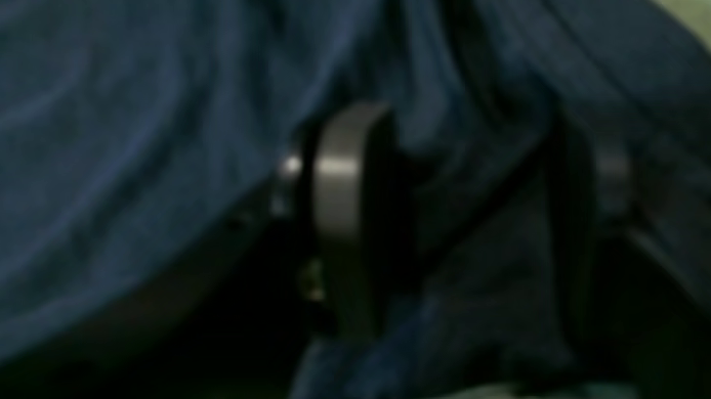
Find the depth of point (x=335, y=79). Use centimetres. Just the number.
13.3
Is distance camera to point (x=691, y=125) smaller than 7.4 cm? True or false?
False.
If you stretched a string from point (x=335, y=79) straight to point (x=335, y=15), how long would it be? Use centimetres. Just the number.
1.9
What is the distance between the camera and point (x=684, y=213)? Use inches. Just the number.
2.8
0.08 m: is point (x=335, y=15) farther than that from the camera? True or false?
True.
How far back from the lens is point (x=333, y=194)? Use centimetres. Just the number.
8.6
